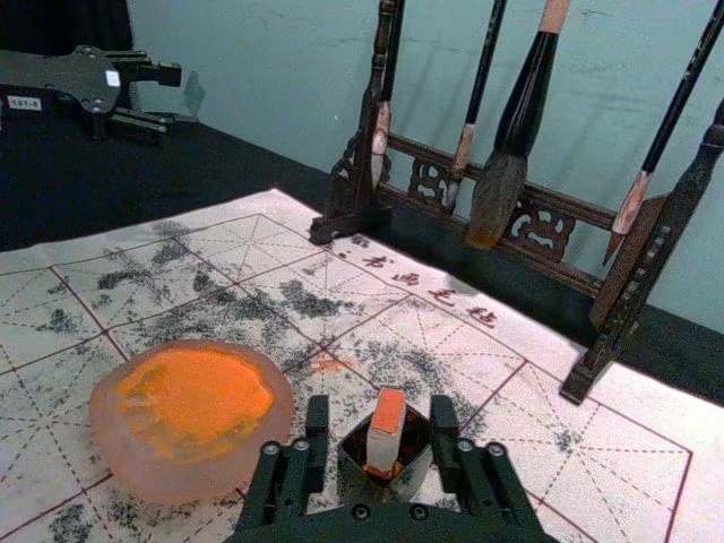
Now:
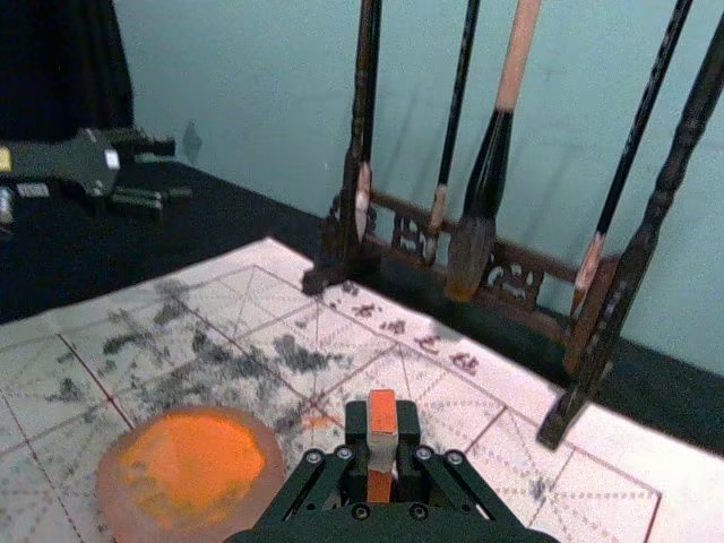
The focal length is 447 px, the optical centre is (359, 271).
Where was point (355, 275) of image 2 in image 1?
[366, 228]
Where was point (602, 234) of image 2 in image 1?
[648, 174]
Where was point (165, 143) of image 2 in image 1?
[172, 68]
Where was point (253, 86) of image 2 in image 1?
[263, 31]
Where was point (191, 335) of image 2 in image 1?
[193, 275]
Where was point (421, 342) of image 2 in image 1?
[436, 294]
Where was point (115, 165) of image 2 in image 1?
[117, 85]
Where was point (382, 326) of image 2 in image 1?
[395, 277]
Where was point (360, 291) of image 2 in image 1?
[371, 243]
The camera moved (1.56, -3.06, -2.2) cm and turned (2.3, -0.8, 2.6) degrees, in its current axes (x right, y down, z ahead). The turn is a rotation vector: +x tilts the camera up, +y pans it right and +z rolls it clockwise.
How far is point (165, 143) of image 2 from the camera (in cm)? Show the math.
In image 1: (172, 68)
Lens distortion: small
Without the rotation = (172, 68) rotated by (-2.3, 0.8, -2.6) degrees = (174, 99)
Parallax in y = 99 − 143 = -44 px
Pixels from centre = 99 − 271 = -172 px
Depth = (focal length × move down − pixels from centre × move ahead) / parallax = (447 × (-3.06) − (-172) × (-2.2)) / (-44) = (-1367.82 − 378.4) / (-44) = -1746.22 / (-44) = 39.7 cm
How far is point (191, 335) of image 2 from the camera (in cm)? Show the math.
In image 1: (193, 275)
Lens distortion: small
Without the rotation = (193, 275) rotated by (-2.3, 0.8, -2.6) degrees = (201, 300)
Parallax in y = 300 − 335 = -35 px
Pixels from centre = 300 − 271 = 29 px
Depth = (focal length × move down − pixels from centre × move ahead) / parallax = (447 × (-3.06) − 29 × (-2.2)) / (-35) = (-1367.82 − (-63.8)) / (-35) = -1304.02 / (-35) = 37.3 cm
